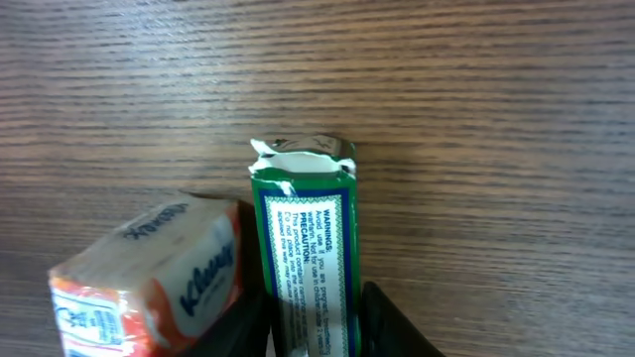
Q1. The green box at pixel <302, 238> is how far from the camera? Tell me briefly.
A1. Around 0.077 m.

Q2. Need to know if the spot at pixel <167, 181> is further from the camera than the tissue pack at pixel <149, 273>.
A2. yes

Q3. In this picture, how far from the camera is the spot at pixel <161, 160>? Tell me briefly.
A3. About 0.112 m from the camera.

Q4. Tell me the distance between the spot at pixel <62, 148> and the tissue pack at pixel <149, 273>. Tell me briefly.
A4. Around 0.082 m, point to point.

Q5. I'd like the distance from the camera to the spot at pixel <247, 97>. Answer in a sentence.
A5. The spot at pixel <247, 97> sits about 0.101 m away.

